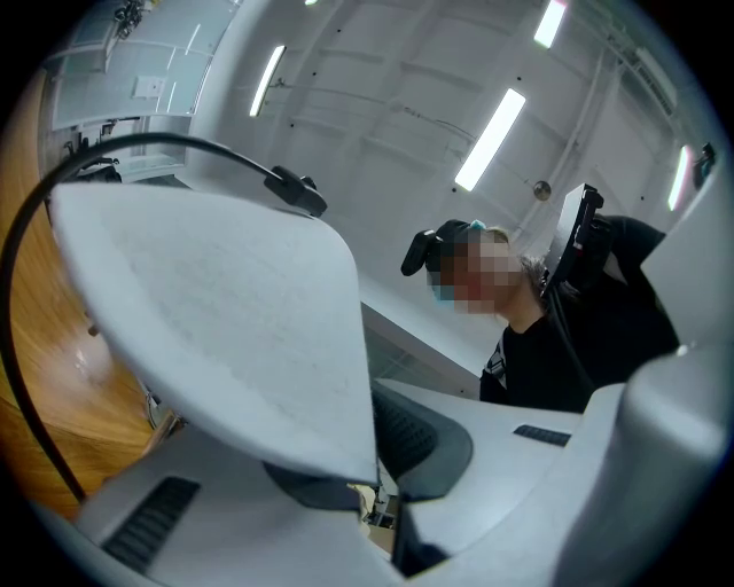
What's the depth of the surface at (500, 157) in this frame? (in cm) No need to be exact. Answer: 146cm
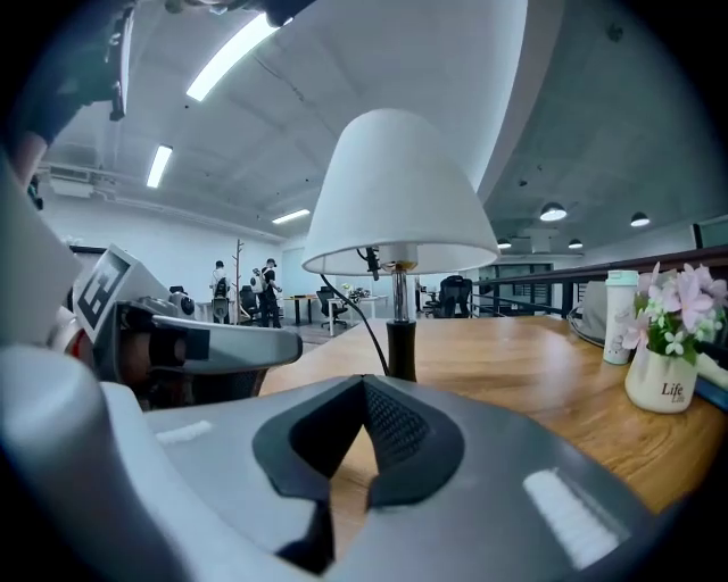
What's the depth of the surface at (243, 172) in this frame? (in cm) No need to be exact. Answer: 286cm
